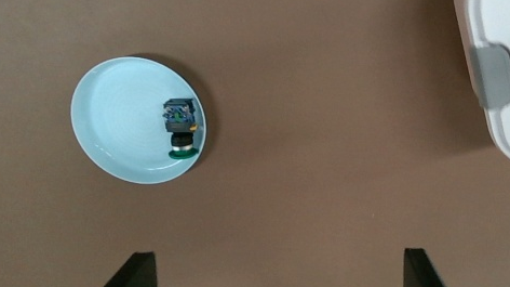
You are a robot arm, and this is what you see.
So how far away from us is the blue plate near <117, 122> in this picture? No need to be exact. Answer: 59 cm
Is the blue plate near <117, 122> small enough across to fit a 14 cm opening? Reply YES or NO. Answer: NO
